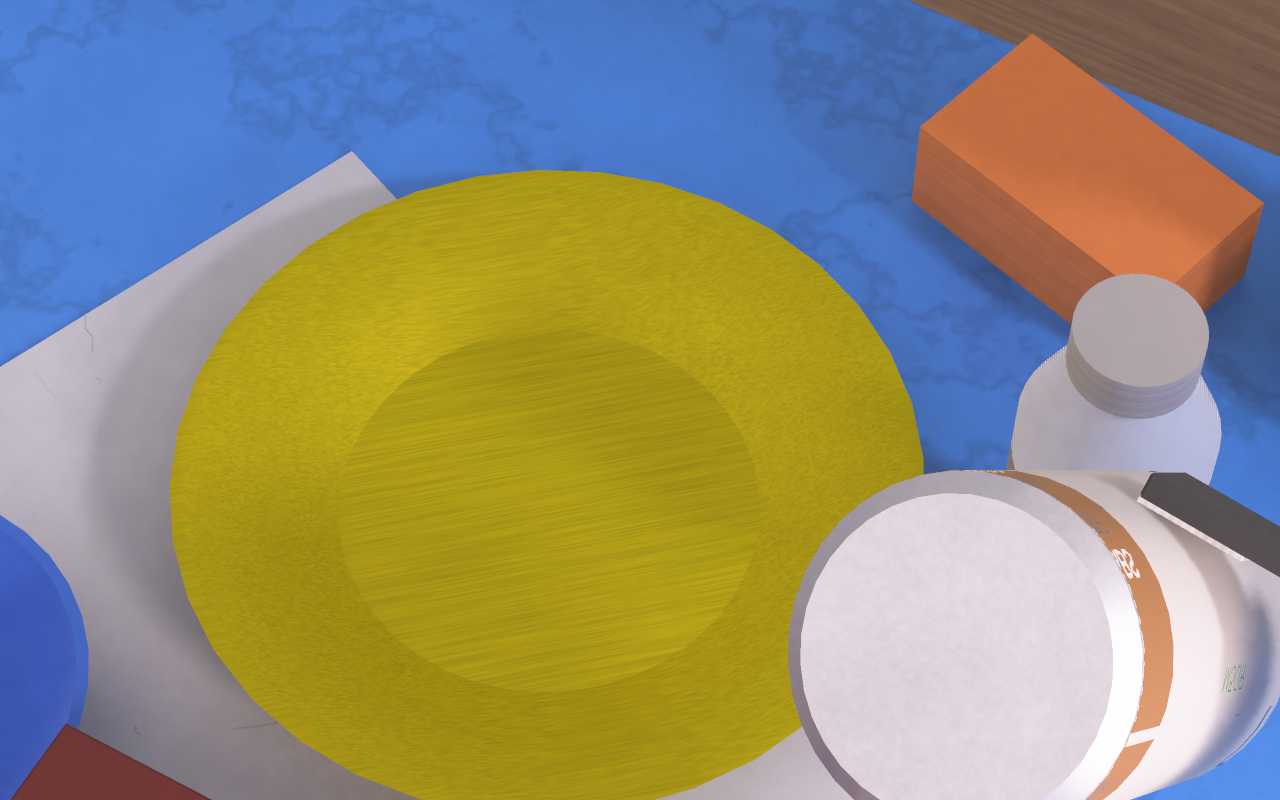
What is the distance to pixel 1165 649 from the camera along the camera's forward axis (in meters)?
0.567

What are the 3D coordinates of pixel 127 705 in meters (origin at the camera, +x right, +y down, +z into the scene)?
(-0.127, 0.076, 0.796)

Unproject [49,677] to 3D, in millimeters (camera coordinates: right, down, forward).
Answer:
(-144, 68, 782)

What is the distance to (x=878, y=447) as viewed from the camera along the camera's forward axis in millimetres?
817

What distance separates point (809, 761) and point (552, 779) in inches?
2.59

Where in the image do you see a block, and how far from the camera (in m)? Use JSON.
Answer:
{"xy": [1077, 186], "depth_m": 0.841}

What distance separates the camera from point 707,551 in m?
0.815

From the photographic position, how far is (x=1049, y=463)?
727 millimetres

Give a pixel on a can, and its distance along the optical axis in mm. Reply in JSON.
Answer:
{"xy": [1027, 642], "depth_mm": 559}

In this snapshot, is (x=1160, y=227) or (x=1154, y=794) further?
(x=1160, y=227)

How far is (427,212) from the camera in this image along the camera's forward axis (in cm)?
85.5

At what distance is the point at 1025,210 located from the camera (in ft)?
2.753

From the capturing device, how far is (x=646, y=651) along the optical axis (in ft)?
2.623

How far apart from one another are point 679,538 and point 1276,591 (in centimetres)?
20.6

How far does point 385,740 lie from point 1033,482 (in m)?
0.252

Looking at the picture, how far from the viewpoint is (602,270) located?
0.854 metres

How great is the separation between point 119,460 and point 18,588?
0.056m

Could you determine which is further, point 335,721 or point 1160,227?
point 1160,227

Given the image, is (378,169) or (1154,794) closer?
(1154,794)
